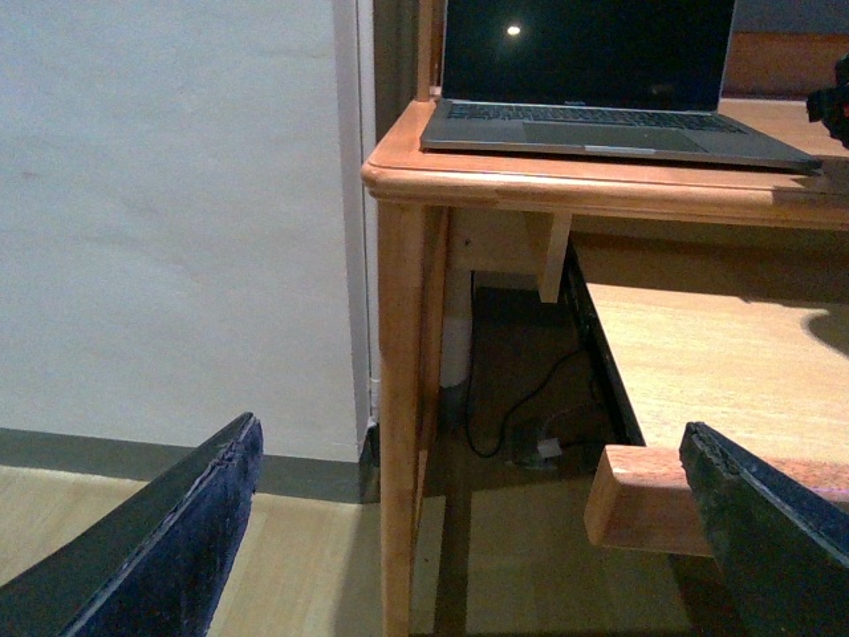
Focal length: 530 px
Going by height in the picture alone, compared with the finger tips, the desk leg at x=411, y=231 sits higher.
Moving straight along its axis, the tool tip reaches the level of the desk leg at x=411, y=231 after 30.3 centimeters.
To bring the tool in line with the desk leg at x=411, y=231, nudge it left.
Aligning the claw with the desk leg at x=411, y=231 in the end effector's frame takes 1.7 centimeters left and 6.8 centimeters down.
